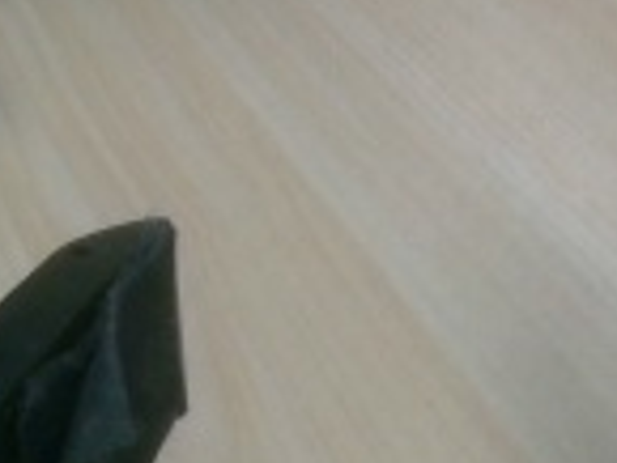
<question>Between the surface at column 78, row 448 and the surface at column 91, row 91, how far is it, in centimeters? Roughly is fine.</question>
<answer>About 18 centimeters apart.</answer>
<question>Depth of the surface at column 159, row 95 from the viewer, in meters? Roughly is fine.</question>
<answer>0.24 meters.</answer>
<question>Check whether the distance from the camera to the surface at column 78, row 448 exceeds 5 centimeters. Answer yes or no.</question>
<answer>yes</answer>
